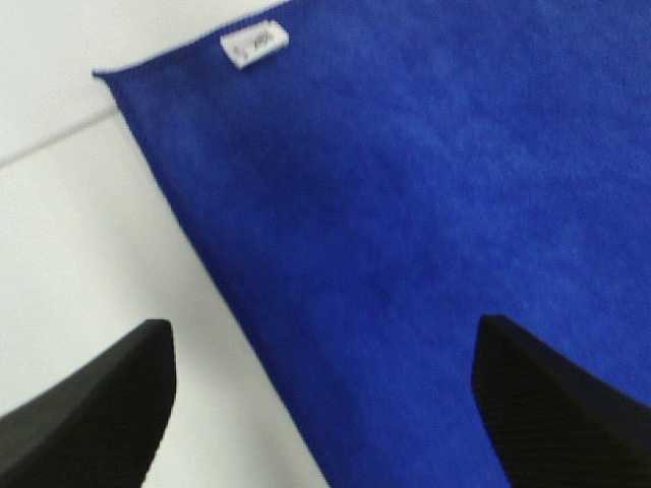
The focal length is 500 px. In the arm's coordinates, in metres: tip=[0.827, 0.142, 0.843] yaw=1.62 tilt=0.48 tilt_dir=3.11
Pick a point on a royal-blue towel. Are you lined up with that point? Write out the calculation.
Royal-blue towel: pixel (428, 167)
Spot straight below the gripper: (307, 317)
Gap right in the picture ≈ 0.058 m
Gap up in the picture ≈ 0.073 m
Picture right, in the arm's axes = (cos(yaw), sin(yaw)) = (cos(1.62), sin(1.62)) = (-0.049, 0.999)
Picture up, in the arm's axes = (-sin(yaw), cos(yaw)) = (-0.999, -0.049)
Move = gap right · picture right + gap up · picture up = 0.058 · (-0.049, 0.999) + 0.073 · (-0.999, -0.049) = (-0.076, 0.054) m
New position = tip + move = (0.827, 0.142) + (-0.076, 0.054) = (0.751, 0.196) m
Distance to move = √((-0.076)² + 0.054²) = 0.093 m
Lined up (within 0.02 m)? 0.093 ≥ 0.02, so no
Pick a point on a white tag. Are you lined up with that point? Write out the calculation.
White tag: pixel (256, 41)
Spot straight below the gripper: (307, 317)
Gap right in the picture ≈ -0.027 m
Gap up in the picture ≈ 0.134 m
Picture right, in the arm's axes = (cos(yaw), sin(yaw)) = (cos(1.62), sin(1.62)) = (-0.049, 0.999)
Picture up, in the arm's axes = (-sin(yaw), cos(yaw)) = (-0.999, -0.049)
Move = gap right · picture right + gap up · picture up = -0.027 · (-0.049, 0.999) + 0.134 · (-0.999, -0.049) = (-0.133, -0.034) m
New position = tip + move = (0.827, 0.142) + (-0.133, -0.034) = (0.694, 0.108) m
Distance to move = √((-0.133)² + (-0.034)²) = 0.137 m
Lined up (within 0.02 m)? 0.137 ≥ 0.02, so no
